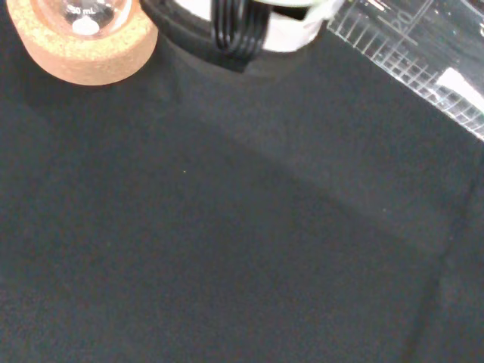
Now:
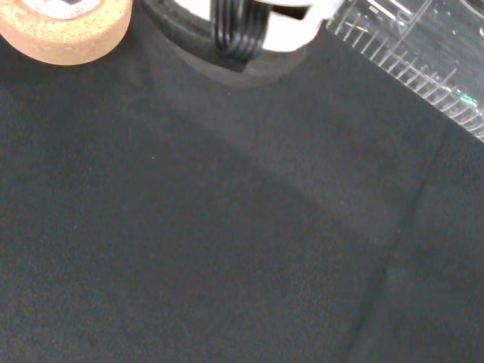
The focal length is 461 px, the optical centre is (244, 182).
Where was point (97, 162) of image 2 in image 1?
[129, 179]
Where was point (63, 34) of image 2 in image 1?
[92, 52]
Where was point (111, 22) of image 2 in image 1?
[138, 38]
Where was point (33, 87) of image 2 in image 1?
[65, 108]
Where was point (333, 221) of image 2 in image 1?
[376, 230]
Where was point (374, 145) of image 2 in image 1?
[415, 149]
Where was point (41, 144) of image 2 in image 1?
[73, 163]
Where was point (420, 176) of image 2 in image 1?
[468, 179]
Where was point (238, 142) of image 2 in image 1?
[270, 152]
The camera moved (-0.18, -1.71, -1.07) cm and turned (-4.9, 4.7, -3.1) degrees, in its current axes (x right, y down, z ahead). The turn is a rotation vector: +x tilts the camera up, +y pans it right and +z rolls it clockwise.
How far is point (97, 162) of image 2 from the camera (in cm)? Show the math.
In image 1: (129, 179)
Lens distortion: small
Without the rotation = (129, 179) rotated by (4.9, -4.7, 3.1) degrees = (89, 131)
Disparity in y = 131 - 162 = -31 px
Pixels from centre = 131 - 182 = -51 px
Depth = (focal length * move down - pixels from centre * move ahead) / disparity = (461 * (-1.71) - (-51) * (-1.07)) / (-31) = (-788.31 - 54.57) / (-31) = -842.88 / (-31) = 27.2 cm
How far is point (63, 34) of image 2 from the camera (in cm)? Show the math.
In image 1: (92, 52)
Lens distortion: small
Without the rotation = (92, 52) rotated by (4.9, -4.7, 3.1) degrees = (52, -6)
Disparity in y = -6 - 34 = -40 px
Pixels from centre = -6 - 182 = -188 px
Depth = (focal length * move down - pixels from centre * move ahead) / disparity = (461 * (-1.71) - (-188) * (-1.07)) / (-40) = (-788.31 - 201.16) / (-40) = -989.47 / (-40) = 24.7 cm
